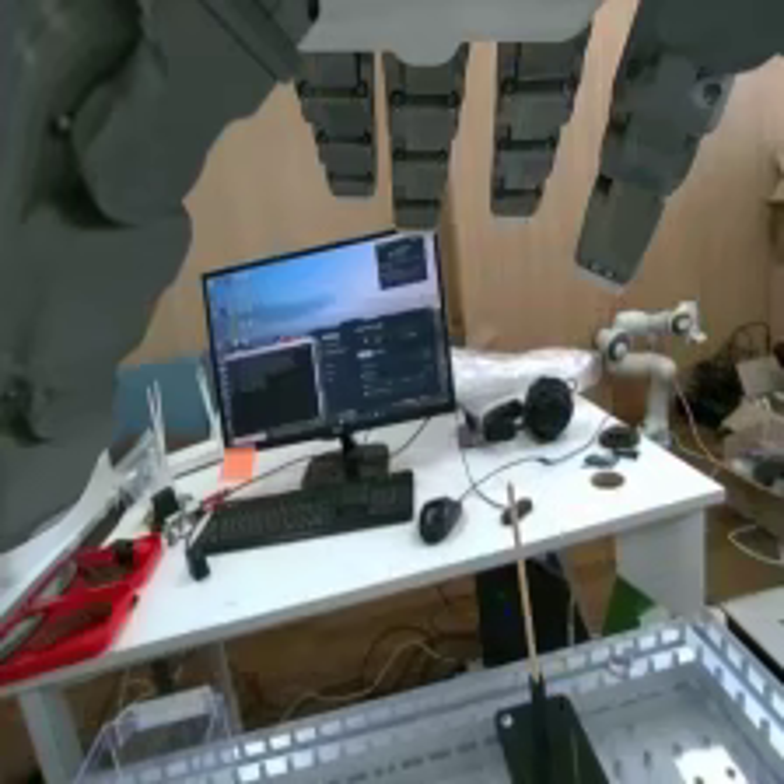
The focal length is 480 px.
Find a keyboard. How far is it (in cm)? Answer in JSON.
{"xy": [313, 512], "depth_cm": 95.7}
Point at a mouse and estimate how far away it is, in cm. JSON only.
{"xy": [439, 519], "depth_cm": 82.4}
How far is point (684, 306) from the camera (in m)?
2.60
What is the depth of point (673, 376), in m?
2.60
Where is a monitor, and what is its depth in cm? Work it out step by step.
Location: (330, 341)
Edge pixels: (212, 362), (445, 318)
Apparent span = √((445 - 212)² + (362 - 318)²) = 237 px
True span ≈ 54.0 cm
Distance from the camera = focal length × true span / apparent span = 480 × 54.0 / 237 = 109.4 cm
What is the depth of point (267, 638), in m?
1.87
